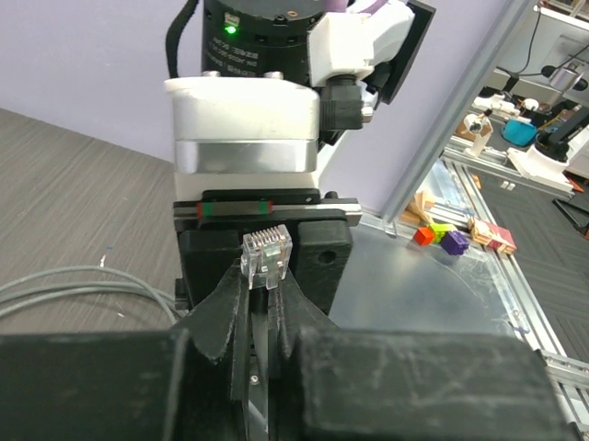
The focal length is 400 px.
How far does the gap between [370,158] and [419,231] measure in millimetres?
179

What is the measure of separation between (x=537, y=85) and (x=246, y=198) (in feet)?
2.853

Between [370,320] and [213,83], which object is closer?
[213,83]

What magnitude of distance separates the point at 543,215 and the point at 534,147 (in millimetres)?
2470

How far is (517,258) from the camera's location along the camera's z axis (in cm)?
269.0

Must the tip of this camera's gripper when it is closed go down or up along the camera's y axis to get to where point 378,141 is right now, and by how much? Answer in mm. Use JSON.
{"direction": "up", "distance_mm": 163}

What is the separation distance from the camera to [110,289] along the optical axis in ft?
1.616

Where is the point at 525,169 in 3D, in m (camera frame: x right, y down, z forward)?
(0.692, -0.153, 1.243)

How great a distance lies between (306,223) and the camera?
0.160 metres

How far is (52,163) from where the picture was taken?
2.080 ft

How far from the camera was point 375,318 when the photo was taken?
0.614m

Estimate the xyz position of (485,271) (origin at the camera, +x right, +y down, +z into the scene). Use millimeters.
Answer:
(377, 101, 814)

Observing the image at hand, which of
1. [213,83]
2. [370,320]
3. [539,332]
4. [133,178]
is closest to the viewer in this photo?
[213,83]

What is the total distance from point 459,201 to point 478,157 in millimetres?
295

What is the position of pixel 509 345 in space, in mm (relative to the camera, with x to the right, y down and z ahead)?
(18, 11, 35)

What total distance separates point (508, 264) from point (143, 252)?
2.411 feet

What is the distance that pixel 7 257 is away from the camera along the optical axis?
475 mm

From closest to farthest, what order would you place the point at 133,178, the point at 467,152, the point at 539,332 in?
1. the point at 133,178
2. the point at 539,332
3. the point at 467,152

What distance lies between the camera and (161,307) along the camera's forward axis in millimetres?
500

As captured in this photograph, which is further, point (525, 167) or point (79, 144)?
point (525, 167)

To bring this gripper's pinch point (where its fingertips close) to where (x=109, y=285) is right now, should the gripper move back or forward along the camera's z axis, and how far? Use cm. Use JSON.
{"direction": "forward", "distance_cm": 34.7}

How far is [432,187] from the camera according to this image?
1.027 meters

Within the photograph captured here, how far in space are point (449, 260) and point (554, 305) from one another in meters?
2.042

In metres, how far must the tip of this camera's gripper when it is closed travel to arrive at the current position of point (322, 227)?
0.032

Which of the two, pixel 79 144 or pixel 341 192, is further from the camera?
pixel 341 192

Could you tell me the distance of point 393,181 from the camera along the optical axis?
0.796 metres

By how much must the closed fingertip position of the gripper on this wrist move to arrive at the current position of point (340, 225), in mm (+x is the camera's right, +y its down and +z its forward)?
(32, -17, 14)
